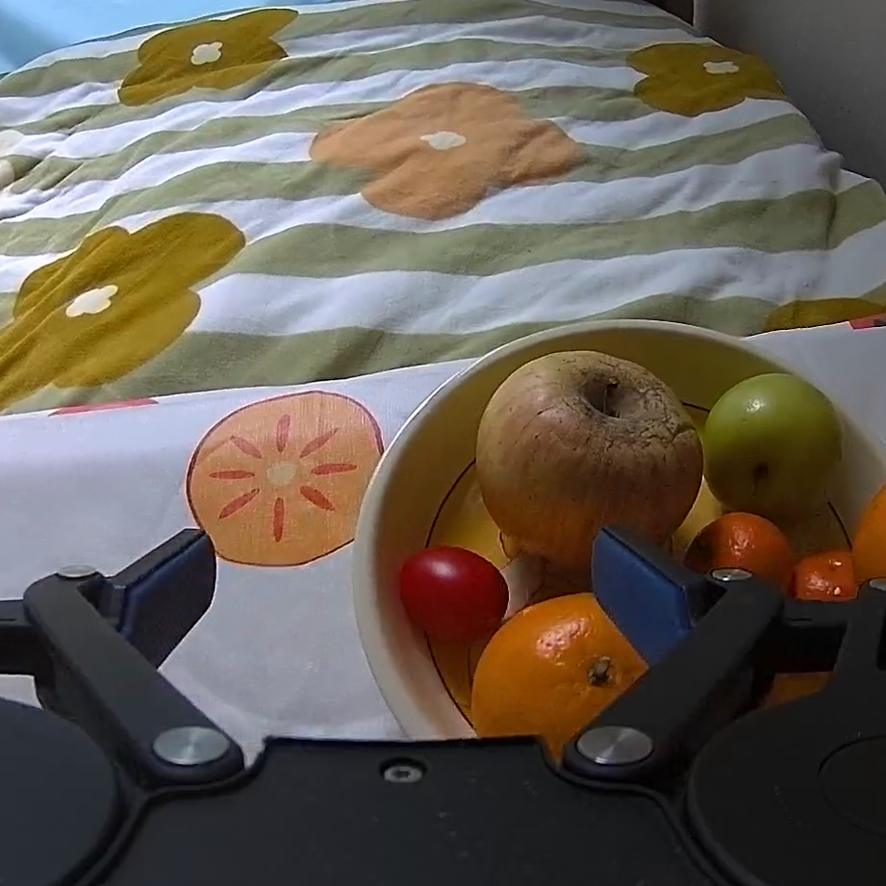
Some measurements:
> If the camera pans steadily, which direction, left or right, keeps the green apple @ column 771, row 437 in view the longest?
Right
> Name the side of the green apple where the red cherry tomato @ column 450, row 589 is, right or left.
Left
